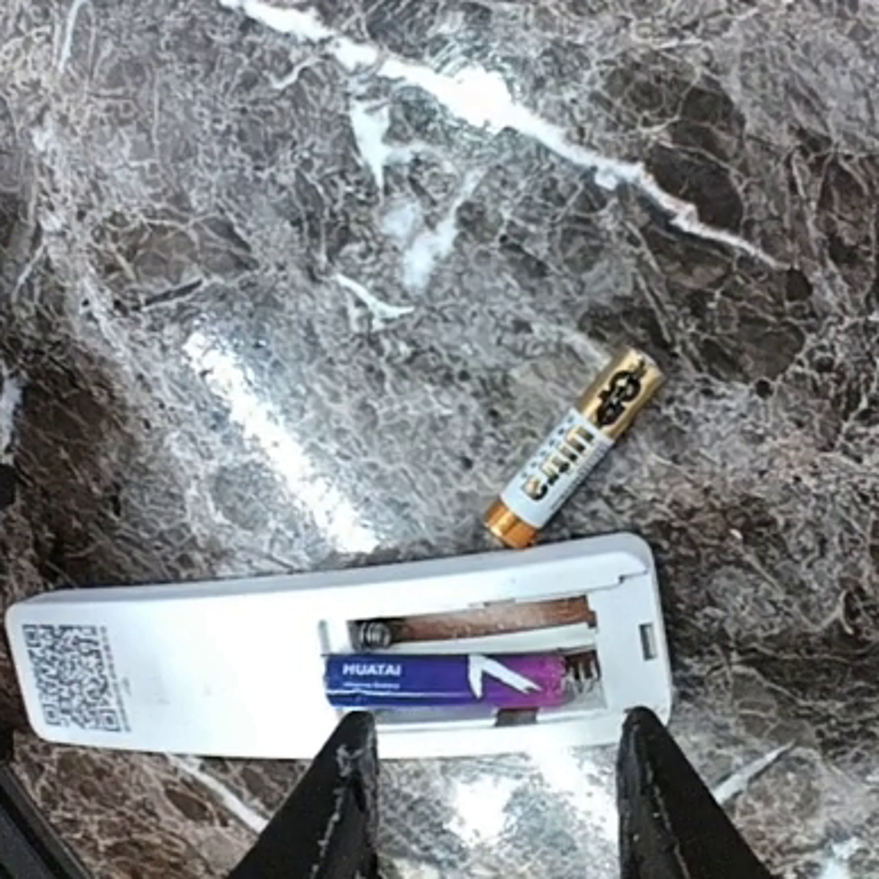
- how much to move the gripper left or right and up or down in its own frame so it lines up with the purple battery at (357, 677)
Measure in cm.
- Left: 2.5 centimetres, down: 2.2 centimetres.
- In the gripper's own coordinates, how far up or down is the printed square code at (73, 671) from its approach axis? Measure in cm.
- Down: 4.2 centimetres.
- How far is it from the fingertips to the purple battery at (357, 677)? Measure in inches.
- 1.8 inches.
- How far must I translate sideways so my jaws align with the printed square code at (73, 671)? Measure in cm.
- Left: 9.5 centimetres.
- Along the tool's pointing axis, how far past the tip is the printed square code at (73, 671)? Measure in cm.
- 4.0 centimetres.
